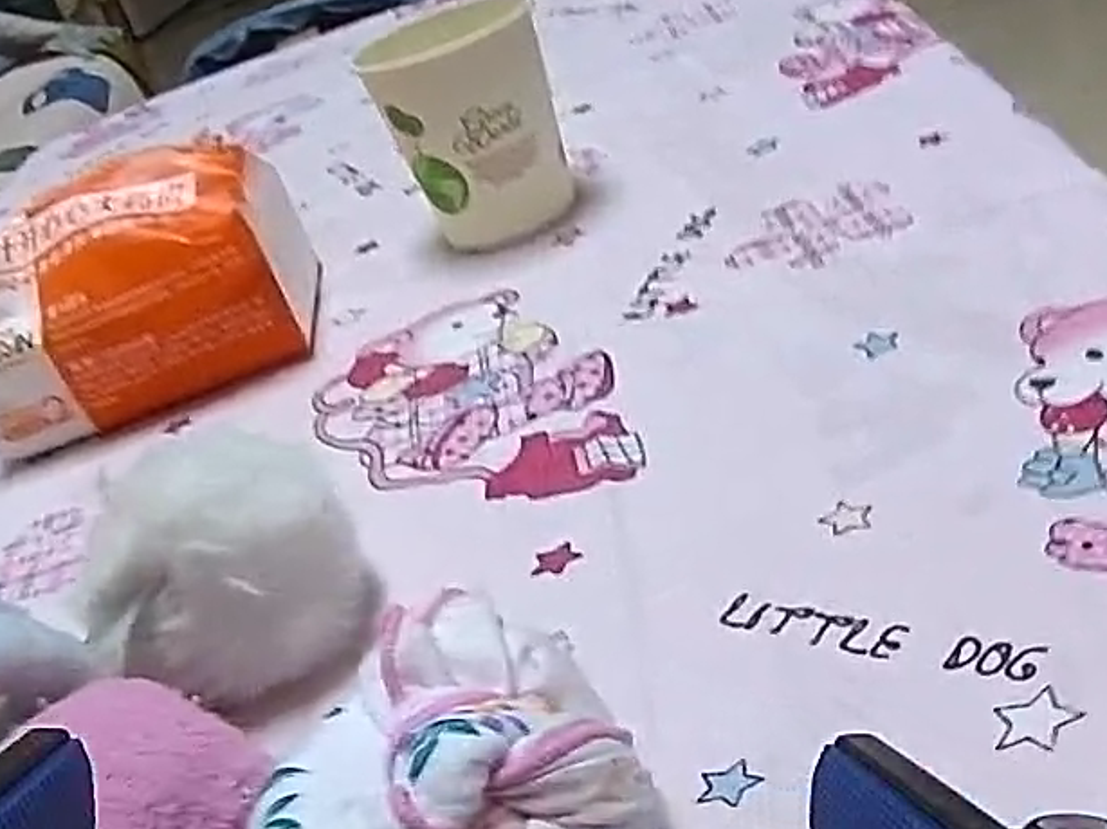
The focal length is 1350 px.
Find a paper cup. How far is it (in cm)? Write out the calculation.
Position in the image: (457, 81)
Edges: (398, 149), (551, 100)
Span in the image = sqrt((551 - 398)**2 + (149 - 100)**2) = 161 px
Real span ~ 5.3 cm
Depth = focal length * real span / span in the image = 1350 * 5.3 / 161 = 44.4 cm
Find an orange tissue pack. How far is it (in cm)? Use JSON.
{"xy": [146, 283], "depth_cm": 41.2}
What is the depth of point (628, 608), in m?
0.27
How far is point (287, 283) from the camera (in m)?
0.42
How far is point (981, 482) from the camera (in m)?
0.26
